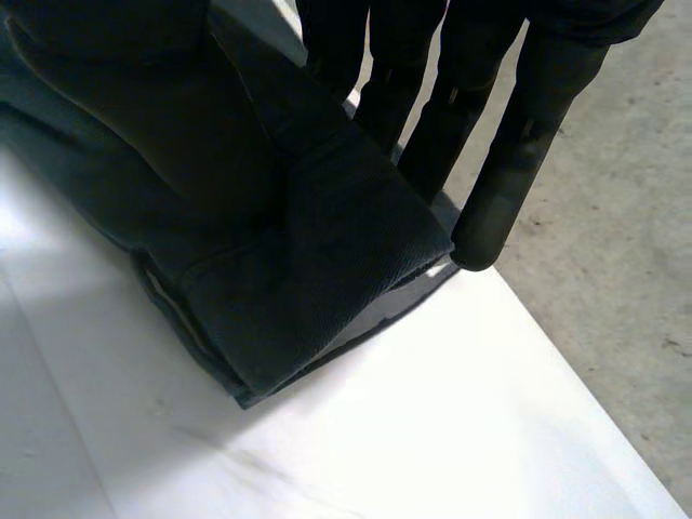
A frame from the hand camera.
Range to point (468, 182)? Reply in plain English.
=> It's roughly 587mm from the lens.
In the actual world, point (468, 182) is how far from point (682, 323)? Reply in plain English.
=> About 299mm apart.
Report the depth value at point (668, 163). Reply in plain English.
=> The depth is 475mm.
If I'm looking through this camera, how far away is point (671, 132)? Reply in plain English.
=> Looks like 471mm.
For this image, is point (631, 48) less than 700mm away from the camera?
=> Yep.
